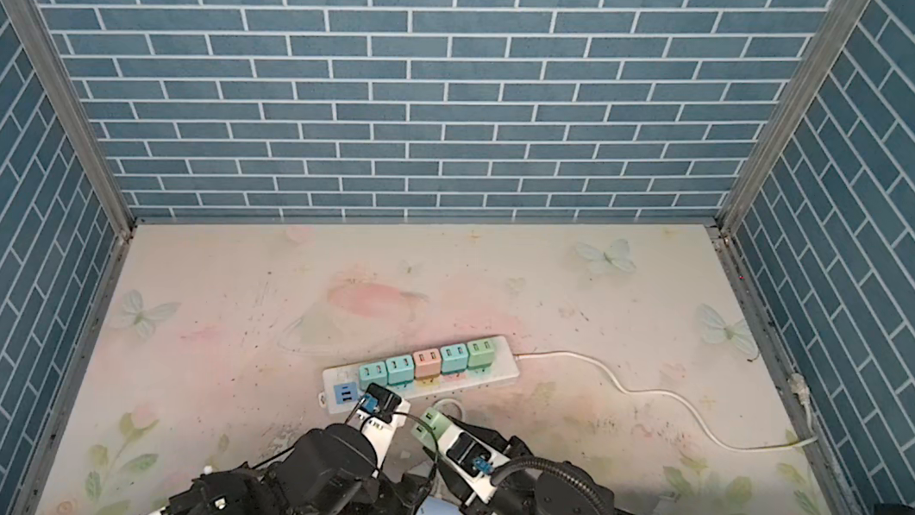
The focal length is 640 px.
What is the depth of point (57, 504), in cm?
89.0
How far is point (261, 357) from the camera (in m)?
1.044
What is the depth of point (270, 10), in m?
0.947
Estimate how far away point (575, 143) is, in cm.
113.8
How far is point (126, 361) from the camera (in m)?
1.045
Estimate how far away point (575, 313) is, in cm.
110.2
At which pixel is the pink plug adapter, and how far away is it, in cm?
(427, 363), 95.0 cm
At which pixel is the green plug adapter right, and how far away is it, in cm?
(480, 354), 96.6 cm
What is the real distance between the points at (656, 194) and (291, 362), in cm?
76.6
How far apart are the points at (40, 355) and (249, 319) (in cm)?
32.2
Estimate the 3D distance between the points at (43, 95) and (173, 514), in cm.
79.8
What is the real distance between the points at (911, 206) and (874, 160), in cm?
10.2
